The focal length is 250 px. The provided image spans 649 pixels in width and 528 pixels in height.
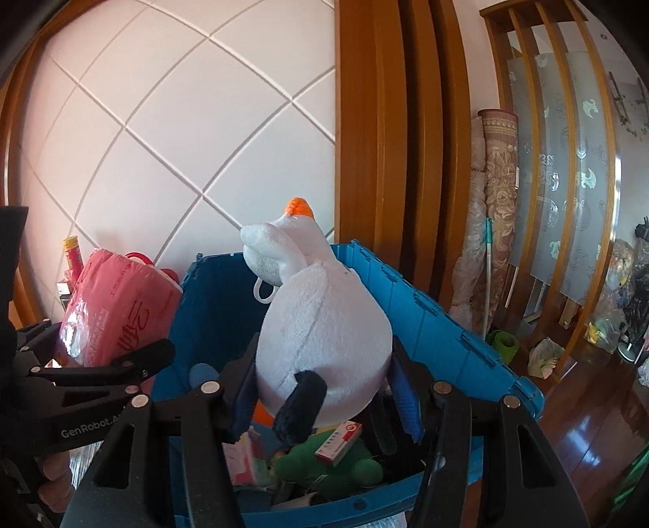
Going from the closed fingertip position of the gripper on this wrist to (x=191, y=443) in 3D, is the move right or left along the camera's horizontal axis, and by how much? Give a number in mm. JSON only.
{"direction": "left", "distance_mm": 36}

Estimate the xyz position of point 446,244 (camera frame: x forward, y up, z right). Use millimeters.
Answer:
(833, 111, 449)

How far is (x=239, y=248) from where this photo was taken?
0.82 metres

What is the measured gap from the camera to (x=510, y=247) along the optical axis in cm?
87.9

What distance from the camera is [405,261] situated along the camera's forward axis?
0.84 m

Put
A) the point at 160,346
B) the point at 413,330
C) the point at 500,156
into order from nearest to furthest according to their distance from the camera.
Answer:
the point at 160,346
the point at 413,330
the point at 500,156

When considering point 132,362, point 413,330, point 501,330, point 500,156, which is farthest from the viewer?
point 501,330

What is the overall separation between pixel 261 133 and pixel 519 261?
124.7 cm

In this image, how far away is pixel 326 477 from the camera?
0.23m

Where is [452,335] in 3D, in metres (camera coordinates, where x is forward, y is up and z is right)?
(0.287, -0.078, 0.167)

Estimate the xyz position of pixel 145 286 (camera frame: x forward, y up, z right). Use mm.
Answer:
(117, -6, -103)

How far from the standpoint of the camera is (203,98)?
593 millimetres

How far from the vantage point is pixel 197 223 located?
75.1 cm

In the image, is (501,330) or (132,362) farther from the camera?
(501,330)

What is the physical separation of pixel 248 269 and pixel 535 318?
1.52 m

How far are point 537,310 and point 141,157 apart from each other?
2.00 metres

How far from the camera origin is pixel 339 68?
0.56 metres

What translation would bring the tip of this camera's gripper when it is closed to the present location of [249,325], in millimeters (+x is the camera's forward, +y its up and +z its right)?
(527, -103, -204)

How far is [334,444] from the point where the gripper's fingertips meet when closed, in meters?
0.19

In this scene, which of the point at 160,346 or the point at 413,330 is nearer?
the point at 160,346

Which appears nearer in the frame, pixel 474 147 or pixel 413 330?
pixel 413 330

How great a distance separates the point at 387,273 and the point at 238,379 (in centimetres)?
41.1

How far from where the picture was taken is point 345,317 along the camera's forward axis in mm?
91

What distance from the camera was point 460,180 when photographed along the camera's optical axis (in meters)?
0.74

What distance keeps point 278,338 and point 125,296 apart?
96 millimetres

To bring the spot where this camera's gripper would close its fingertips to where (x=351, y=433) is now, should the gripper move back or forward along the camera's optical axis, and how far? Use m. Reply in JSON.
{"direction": "forward", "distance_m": 0.130}

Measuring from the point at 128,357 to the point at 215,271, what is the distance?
51.2 cm
